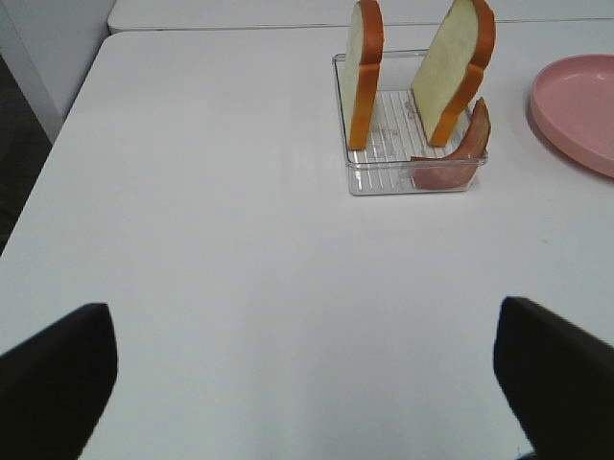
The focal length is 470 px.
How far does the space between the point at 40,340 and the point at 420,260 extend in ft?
1.224

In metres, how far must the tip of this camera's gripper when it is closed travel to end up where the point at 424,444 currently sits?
0.264

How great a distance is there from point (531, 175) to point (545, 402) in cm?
44.7

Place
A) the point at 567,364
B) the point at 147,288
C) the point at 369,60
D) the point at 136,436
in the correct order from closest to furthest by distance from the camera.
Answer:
1. the point at 567,364
2. the point at 136,436
3. the point at 147,288
4. the point at 369,60

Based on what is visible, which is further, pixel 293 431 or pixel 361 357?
pixel 361 357

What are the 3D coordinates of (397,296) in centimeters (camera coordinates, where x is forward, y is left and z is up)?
(40.8, -8.0, -7.5)

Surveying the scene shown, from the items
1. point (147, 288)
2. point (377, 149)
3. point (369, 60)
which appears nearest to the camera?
point (147, 288)

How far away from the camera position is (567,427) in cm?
9.4

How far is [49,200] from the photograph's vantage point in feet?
1.595

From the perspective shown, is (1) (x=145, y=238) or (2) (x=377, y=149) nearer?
(1) (x=145, y=238)

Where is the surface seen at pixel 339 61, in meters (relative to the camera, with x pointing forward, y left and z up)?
(0.557, -0.040, 0.173)

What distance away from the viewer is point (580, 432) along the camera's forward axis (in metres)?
0.089

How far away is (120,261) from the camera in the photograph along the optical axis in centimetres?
43.7

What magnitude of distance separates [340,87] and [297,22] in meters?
0.209

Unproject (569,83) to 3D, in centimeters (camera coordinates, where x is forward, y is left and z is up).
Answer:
(58.5, -32.4, 15.4)

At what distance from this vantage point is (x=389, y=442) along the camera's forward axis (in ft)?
1.096

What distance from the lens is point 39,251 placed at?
44.5 cm

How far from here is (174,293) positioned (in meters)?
0.414

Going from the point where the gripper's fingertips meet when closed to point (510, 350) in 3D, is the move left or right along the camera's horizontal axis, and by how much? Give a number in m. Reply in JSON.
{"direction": "right", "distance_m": 0.049}

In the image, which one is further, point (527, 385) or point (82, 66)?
point (82, 66)

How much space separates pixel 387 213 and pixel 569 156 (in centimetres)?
21.8

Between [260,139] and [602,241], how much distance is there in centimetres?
35.9

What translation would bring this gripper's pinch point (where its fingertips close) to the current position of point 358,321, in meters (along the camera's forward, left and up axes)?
(0.273, -0.044, -0.062)

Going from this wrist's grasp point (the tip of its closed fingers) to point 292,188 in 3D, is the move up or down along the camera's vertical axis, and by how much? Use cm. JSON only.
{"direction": "up", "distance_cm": 5.4}

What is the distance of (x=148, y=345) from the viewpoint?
384 millimetres

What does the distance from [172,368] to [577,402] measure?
1.090ft

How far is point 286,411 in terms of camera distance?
34.9 cm
